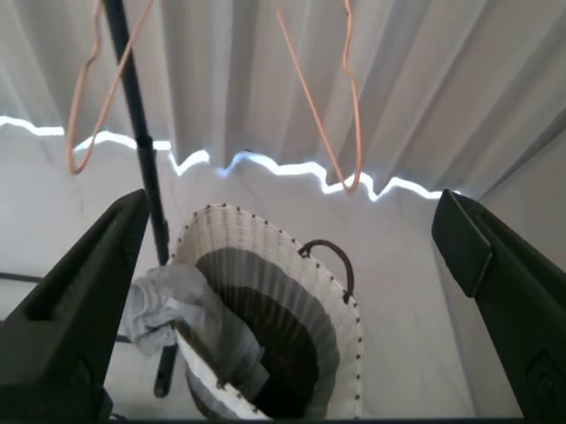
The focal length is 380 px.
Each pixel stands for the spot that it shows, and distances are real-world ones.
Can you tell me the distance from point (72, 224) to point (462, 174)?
148.5cm

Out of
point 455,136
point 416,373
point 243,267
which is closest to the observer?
point 243,267

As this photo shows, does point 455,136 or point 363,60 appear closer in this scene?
point 363,60

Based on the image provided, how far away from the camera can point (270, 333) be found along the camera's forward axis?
3.584 feet

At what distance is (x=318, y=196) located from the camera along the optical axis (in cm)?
153.0

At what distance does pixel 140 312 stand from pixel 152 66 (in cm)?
91.0

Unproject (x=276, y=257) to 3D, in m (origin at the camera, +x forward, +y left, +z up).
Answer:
(0.925, 0.019, -0.110)

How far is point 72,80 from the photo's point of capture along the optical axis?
127.8cm

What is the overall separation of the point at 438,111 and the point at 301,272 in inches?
31.47

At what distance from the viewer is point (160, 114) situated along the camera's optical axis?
140.8cm

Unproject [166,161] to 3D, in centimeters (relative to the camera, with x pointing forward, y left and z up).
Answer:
(150.3, 46.8, 20.0)

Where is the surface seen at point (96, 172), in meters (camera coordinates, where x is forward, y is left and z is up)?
(1.422, 0.719, 0.151)

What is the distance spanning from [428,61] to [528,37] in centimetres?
26.5

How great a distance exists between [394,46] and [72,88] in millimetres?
1079

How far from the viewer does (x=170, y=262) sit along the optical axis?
2.462 ft

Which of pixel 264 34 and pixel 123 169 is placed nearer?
pixel 264 34

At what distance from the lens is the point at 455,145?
1429 mm

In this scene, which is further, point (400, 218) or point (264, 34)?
point (400, 218)

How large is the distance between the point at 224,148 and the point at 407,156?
0.700 meters

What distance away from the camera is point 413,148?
1.460 meters

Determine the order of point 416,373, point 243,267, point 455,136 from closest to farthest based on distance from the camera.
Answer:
point 243,267 < point 416,373 < point 455,136

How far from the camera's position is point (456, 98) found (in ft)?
4.149

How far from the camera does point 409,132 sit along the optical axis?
1365mm
